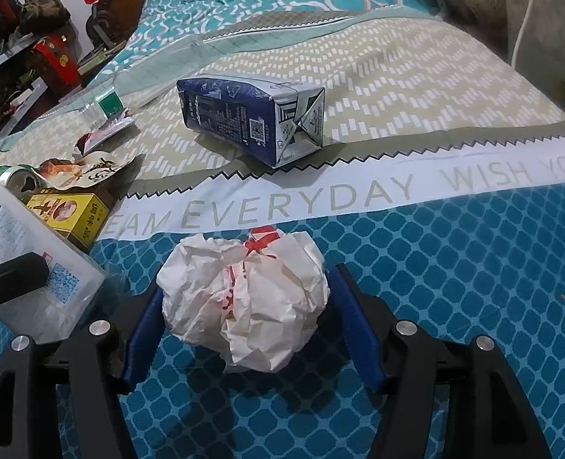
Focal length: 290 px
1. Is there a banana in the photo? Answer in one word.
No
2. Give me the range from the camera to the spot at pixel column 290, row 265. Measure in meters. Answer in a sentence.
The spot at pixel column 290, row 265 has a depth from the camera of 0.099m.
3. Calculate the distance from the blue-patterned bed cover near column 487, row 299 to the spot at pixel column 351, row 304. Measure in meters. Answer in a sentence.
Measured in 3D, the distance from the blue-patterned bed cover near column 487, row 299 to the spot at pixel column 351, row 304 is 0.074m.
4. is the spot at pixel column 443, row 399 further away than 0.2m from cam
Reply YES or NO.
NO
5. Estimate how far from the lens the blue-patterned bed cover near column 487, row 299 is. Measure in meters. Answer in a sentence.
From where the picture was taken, the blue-patterned bed cover near column 487, row 299 is about 0.106m away.
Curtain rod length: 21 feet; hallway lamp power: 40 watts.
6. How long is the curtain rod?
The curtain rod is 21 feet long.
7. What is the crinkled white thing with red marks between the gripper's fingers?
It is a crumpled ball of white paper or wrapper.
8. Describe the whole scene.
A black and blue gripper reaches over a patterned fabric cover in teal, white and beige, with printed lettering across it. A crumpled white item sits between its fingers, and a dark blue carton lies farther back. More packaging and other small items are gathered on the left side.
